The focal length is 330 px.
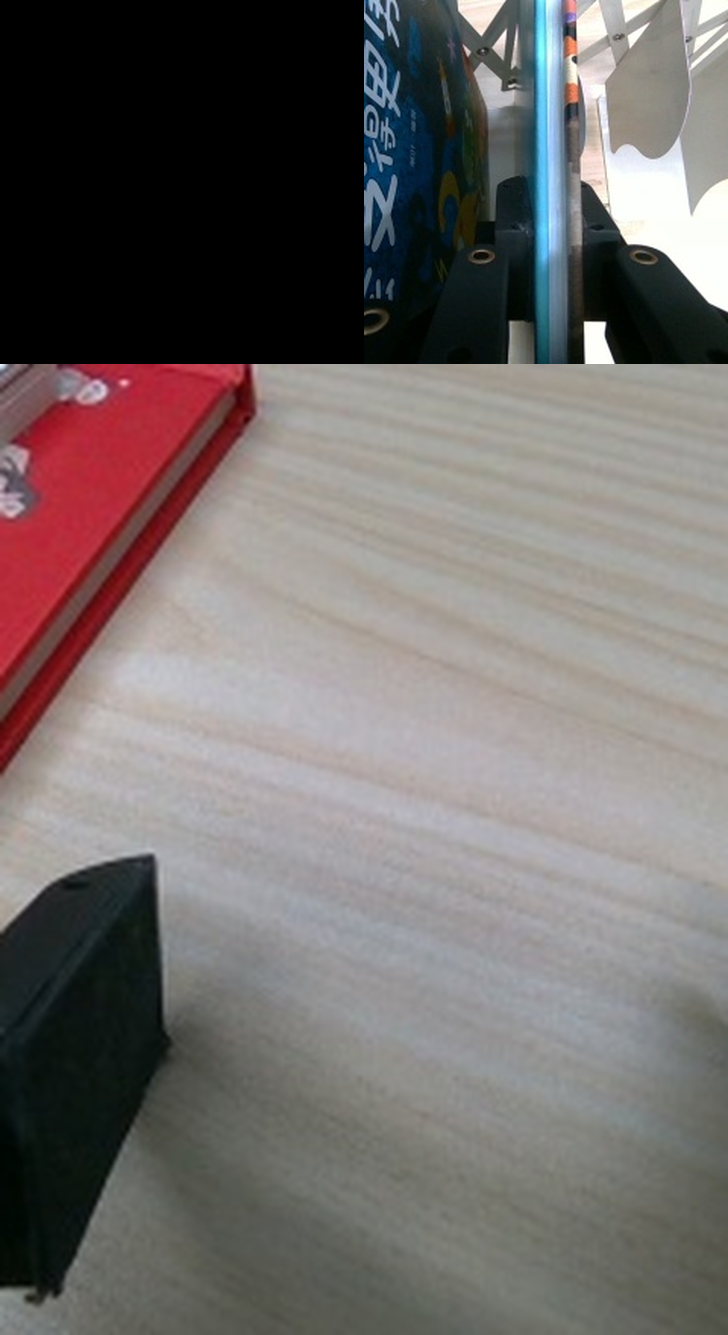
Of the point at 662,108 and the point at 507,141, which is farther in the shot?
the point at 507,141

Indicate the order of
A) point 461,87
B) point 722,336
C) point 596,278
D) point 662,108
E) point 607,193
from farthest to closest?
1. point 607,193
2. point 662,108
3. point 461,87
4. point 596,278
5. point 722,336

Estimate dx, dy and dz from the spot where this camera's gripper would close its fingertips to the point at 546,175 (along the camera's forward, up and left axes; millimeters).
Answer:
(-39, 9, -2)

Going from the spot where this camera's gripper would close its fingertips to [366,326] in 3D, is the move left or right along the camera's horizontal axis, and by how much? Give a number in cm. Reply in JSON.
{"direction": "left", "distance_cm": 2.8}

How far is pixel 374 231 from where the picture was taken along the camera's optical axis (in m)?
0.09

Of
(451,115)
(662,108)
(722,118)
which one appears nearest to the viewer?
(451,115)

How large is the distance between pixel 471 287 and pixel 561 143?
1.46 inches

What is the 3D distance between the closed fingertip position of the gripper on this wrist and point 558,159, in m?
0.04

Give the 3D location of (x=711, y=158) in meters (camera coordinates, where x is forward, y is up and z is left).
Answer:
(0.321, 0.022, -0.153)

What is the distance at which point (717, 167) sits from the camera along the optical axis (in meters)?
0.31

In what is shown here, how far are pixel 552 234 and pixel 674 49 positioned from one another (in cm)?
19.3

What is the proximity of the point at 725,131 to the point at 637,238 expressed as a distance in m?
0.13

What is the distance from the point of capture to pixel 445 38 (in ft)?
0.57

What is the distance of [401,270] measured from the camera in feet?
0.35

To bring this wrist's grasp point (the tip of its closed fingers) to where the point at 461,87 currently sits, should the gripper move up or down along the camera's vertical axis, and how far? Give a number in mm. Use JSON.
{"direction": "up", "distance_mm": 69}

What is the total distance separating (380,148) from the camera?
0.310 feet

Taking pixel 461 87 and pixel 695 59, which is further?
pixel 695 59

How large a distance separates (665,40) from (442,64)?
0.15 meters

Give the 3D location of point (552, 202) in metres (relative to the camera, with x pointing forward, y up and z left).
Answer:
(0.074, -0.005, -0.001)

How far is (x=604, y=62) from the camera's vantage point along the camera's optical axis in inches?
14.19

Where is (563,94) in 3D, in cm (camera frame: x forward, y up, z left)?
(7.8, 2.0, -0.4)

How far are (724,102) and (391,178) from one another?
294mm

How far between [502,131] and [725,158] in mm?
204

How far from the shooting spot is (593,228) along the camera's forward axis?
0.08m

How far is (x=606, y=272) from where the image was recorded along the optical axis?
0.08 metres

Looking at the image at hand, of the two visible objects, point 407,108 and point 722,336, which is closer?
point 722,336

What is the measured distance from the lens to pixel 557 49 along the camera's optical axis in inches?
3.12
